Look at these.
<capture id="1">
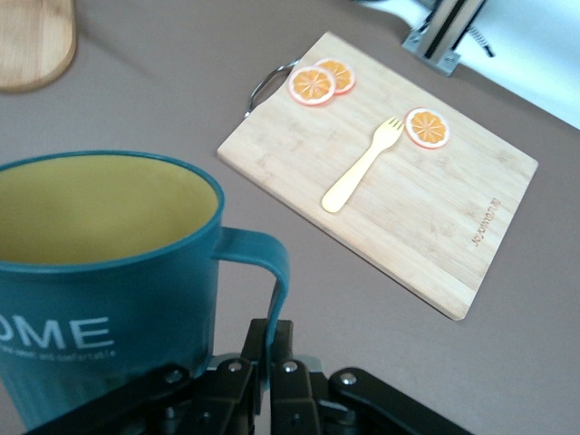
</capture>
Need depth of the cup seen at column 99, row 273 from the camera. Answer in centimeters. 8.9 cm.
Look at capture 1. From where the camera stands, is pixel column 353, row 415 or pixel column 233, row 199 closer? Pixel column 353, row 415.
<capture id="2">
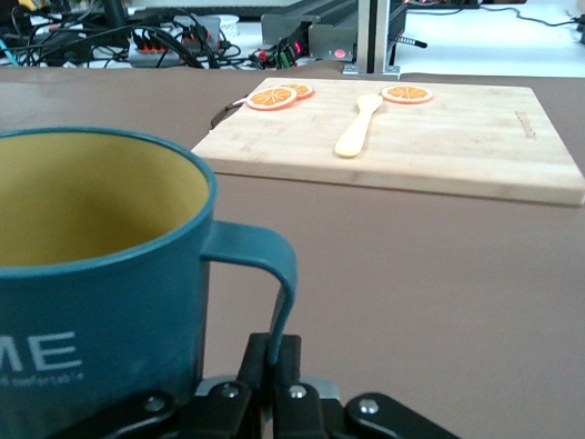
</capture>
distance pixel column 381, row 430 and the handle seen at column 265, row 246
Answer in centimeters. 5.5 cm.
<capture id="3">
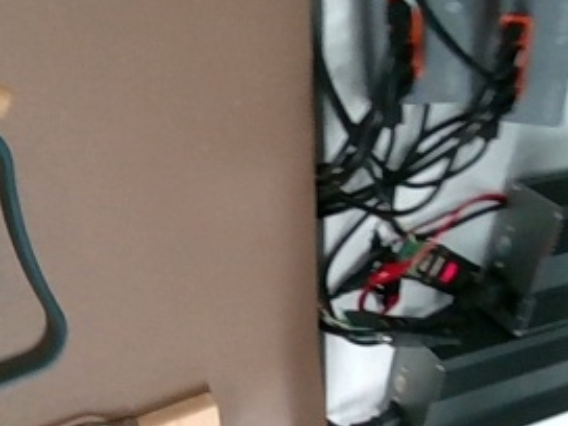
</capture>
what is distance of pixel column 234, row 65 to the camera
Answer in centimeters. 48.6 cm.
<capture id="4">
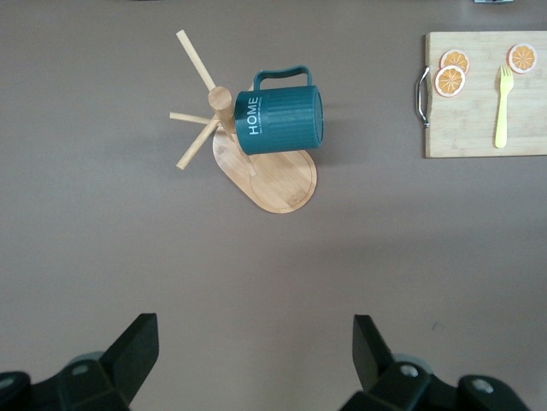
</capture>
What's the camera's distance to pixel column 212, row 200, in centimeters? 64.0 cm.
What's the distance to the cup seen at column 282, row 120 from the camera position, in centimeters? 38.7 cm.
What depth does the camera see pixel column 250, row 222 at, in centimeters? 64.9 cm.
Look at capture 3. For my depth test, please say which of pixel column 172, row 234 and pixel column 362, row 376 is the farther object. Pixel column 362, row 376.
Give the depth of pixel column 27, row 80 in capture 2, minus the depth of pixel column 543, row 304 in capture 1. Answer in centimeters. 29.2 cm.
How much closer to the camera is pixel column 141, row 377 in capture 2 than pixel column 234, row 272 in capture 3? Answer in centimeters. 45.0 cm.
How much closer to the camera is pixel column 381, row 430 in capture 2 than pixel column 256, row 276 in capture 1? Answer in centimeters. 27.7 cm.
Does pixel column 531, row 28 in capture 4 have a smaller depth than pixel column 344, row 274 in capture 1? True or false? False.
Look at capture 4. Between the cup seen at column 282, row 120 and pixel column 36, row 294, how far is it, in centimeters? 59.1 cm.
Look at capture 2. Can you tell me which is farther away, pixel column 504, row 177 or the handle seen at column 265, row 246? Pixel column 504, row 177.
